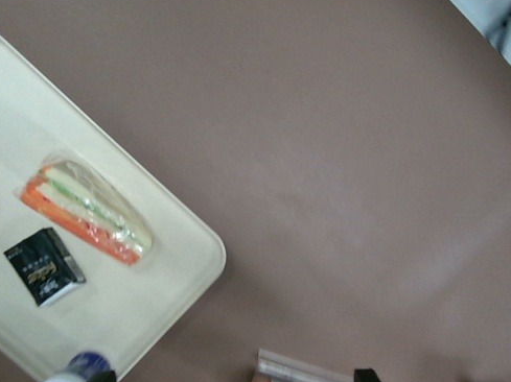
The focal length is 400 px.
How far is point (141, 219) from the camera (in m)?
0.464
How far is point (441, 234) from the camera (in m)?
0.479
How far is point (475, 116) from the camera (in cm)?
46.9
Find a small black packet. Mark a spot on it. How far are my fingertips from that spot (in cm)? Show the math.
Where the fingertips would meet: at (239, 373), depth ≈ 15.5 cm
Small black packet: at (41, 258), depth ≈ 43.5 cm
Forward = object depth − fingertip depth = 43.5 − 15.5 = 28.0 cm
Right of the fingertips ≈ -23.3 cm
Down from the fingertips ≈ -2.8 cm
Straight-line distance = √(forward² + right² + down²) = √(28.0² + (-23.3)² + (-2.8)²) = 36.5 cm
